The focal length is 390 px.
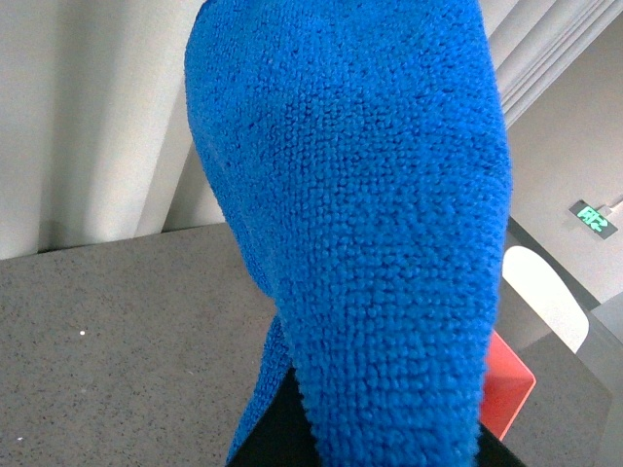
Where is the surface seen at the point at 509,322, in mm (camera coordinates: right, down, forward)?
(454, 190, 882)

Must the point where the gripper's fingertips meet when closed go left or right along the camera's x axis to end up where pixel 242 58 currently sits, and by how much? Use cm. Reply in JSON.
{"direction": "left", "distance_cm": 2.5}

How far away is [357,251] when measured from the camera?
66 millimetres

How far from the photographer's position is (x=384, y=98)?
0.077 meters

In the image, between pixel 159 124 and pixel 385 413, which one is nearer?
pixel 385 413

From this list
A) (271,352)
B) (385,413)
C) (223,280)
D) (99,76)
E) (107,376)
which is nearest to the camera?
(385,413)

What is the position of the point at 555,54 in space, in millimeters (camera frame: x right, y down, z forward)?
(522, -394, 821)

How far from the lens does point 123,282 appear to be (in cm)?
48.8

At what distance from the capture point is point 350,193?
0.070m

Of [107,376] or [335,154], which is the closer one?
[335,154]

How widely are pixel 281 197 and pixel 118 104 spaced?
1.251 ft

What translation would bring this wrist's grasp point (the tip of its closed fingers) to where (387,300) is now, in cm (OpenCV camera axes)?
(0.3, -1.2, -4.0)

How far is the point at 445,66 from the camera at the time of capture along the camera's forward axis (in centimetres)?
7.7

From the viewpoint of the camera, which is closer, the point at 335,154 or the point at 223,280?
the point at 335,154

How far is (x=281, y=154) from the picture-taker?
0.258ft

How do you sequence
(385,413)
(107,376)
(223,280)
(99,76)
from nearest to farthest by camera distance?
(385,413) → (99,76) → (107,376) → (223,280)

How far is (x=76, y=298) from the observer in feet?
1.462

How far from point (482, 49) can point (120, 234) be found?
20.90 inches

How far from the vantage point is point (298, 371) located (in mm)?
66

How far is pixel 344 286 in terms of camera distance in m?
0.065

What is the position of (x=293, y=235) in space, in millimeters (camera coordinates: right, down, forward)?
(-3, -1, 73)

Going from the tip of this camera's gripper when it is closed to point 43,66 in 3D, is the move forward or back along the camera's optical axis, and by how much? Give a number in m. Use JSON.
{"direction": "forward", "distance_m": 0.222}

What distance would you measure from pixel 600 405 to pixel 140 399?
92.6 cm

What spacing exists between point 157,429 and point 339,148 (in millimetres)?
416

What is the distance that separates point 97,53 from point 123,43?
3.0cm

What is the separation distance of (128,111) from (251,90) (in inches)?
14.03

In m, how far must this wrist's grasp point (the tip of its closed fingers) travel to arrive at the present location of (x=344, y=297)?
0.040
